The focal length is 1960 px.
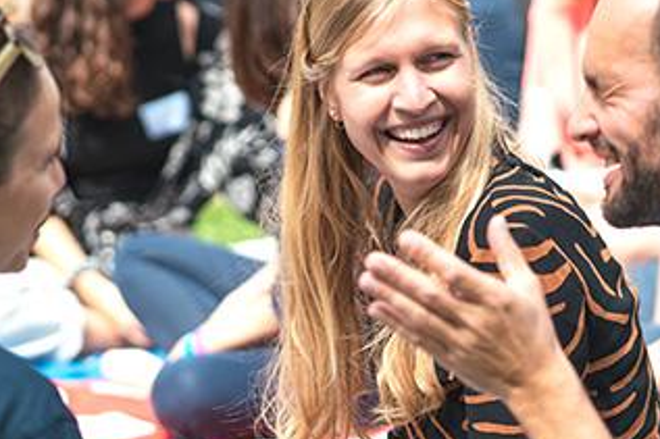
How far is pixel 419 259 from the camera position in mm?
2093

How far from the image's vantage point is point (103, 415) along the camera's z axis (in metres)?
5.01

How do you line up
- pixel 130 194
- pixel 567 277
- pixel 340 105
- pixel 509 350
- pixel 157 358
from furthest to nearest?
1. pixel 130 194
2. pixel 157 358
3. pixel 340 105
4. pixel 567 277
5. pixel 509 350

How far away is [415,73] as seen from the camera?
126 inches

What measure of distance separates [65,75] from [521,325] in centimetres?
445

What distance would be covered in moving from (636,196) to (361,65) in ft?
2.72

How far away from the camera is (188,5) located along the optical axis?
685 centimetres

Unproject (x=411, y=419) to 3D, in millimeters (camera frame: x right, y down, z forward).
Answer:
(125, 308, 3020)

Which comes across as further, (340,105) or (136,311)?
(136,311)

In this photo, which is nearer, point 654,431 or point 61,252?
point 654,431

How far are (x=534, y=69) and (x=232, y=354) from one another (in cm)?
185

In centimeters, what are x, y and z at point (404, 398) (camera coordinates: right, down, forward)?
(12, 27, 301)

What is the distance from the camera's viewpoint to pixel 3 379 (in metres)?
2.14

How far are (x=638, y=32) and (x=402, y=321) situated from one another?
1.92 feet

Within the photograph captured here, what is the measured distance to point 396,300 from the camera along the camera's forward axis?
211 centimetres

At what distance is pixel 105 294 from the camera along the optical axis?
19.2 ft

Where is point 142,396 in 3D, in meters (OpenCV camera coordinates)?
(-0.50, 0.47, 5.19)

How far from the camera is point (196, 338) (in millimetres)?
4942

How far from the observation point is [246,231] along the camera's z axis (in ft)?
25.5

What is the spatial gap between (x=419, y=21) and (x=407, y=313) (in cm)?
116

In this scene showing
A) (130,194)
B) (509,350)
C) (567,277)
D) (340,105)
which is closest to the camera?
(509,350)

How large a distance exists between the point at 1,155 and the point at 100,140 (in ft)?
13.9
